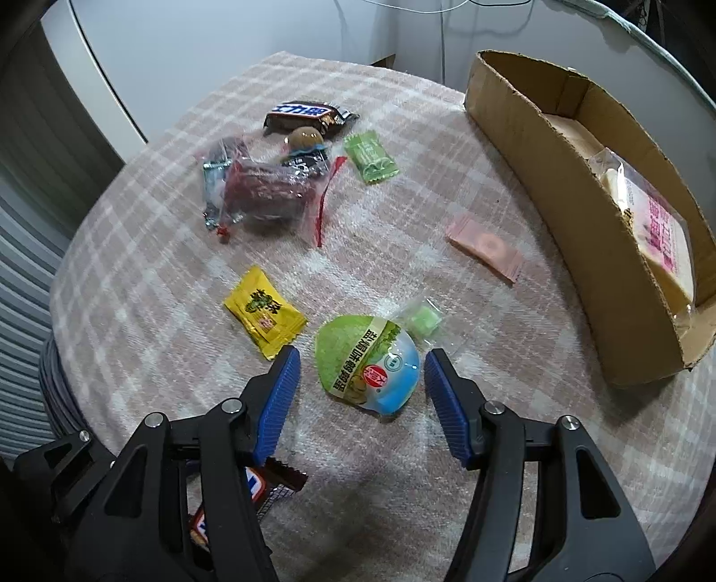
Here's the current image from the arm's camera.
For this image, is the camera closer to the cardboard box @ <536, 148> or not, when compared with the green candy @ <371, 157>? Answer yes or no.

Yes.

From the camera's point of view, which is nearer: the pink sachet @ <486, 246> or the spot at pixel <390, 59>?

pink sachet @ <486, 246>

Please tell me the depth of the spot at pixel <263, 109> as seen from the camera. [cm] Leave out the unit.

22.4

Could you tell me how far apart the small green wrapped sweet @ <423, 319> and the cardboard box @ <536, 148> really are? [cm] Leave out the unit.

12.3

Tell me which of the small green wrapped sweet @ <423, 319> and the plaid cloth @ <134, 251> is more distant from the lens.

plaid cloth

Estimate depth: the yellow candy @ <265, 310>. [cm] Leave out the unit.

12.9

